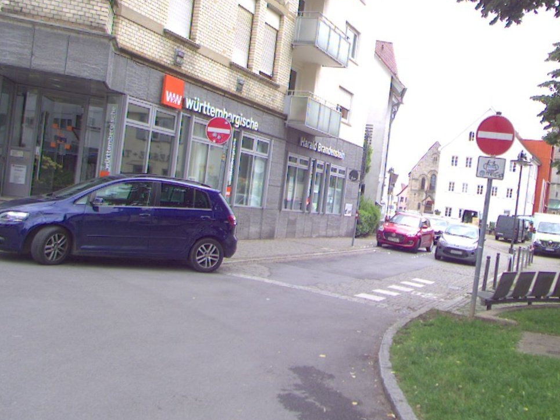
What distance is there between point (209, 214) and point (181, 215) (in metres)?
0.53

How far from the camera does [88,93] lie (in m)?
13.9

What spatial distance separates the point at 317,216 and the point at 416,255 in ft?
13.5

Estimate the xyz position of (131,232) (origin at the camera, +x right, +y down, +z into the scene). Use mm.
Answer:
(-2461, 377, 10165)

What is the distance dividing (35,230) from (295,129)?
1163 centimetres

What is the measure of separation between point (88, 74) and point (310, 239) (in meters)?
11.8

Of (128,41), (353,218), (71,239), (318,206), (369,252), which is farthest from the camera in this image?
(353,218)

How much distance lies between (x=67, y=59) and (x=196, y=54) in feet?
13.7

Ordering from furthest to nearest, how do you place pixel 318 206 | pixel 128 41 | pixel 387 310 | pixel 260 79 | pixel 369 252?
1. pixel 318 206
2. pixel 369 252
3. pixel 260 79
4. pixel 128 41
5. pixel 387 310

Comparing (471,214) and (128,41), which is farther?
(471,214)

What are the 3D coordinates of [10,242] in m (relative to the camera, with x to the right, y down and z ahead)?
(-4.04, 0.48, 9.44)

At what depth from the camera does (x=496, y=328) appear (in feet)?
24.7

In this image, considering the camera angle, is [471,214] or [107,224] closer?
[107,224]

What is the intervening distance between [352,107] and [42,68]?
50.5 feet

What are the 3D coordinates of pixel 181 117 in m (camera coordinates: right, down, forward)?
(-2.32, -2.14, 14.34)

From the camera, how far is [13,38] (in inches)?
440

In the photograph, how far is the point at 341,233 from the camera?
81.8 ft

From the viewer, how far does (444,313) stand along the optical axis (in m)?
8.76

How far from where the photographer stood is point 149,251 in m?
10.3

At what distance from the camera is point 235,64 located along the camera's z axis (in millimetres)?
16217

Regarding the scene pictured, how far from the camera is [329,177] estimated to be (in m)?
23.0

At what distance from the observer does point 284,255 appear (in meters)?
15.4

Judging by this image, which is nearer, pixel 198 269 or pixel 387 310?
pixel 387 310
